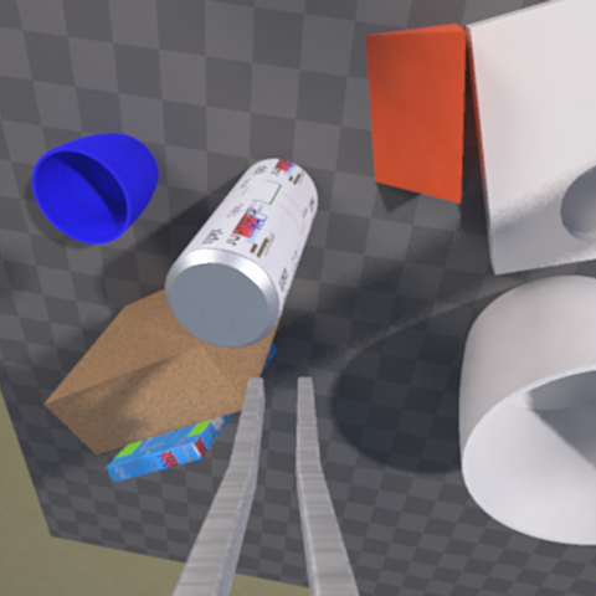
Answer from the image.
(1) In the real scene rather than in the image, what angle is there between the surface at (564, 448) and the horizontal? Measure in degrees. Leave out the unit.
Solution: 81
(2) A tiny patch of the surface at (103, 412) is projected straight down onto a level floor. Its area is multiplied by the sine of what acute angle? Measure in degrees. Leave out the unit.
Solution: 90
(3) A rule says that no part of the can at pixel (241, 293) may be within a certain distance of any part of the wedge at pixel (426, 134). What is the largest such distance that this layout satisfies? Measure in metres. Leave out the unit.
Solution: 0.038
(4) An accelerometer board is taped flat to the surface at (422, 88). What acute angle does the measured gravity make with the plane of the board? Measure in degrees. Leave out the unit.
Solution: 46
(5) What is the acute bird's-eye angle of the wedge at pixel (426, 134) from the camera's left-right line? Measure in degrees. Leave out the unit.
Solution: 81
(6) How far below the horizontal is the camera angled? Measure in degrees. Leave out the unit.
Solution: 56
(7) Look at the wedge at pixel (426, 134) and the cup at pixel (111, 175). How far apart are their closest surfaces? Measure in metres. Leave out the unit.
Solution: 0.141
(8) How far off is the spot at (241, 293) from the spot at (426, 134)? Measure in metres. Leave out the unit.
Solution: 0.138
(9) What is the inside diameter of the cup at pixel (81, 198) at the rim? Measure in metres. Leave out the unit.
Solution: 0.055
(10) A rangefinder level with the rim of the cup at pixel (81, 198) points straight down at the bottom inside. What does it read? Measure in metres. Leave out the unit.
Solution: 0.050
